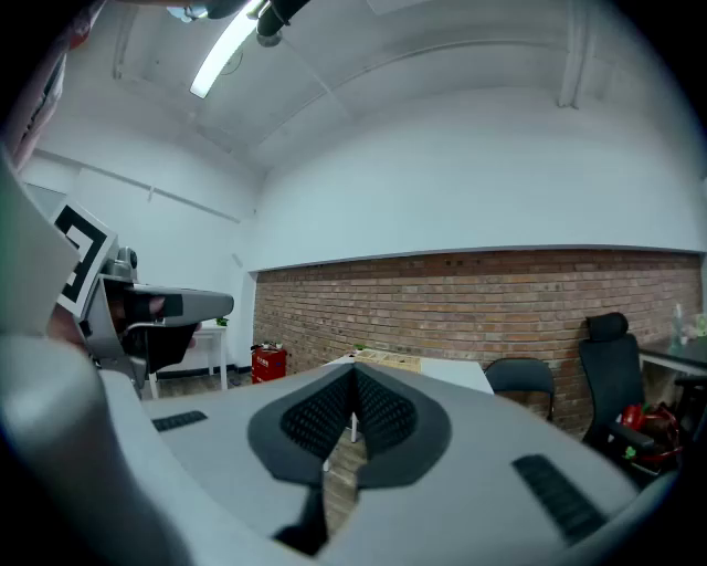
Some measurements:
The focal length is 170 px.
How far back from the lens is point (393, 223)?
107.8 centimeters or so.
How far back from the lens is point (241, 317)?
191.6 centimeters or so.
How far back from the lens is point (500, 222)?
74.1 centimeters or so.
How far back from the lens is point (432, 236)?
94.1 centimeters or so.
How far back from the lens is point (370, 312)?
122.5 centimeters or so.
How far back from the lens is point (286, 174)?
192.9 centimeters or so.
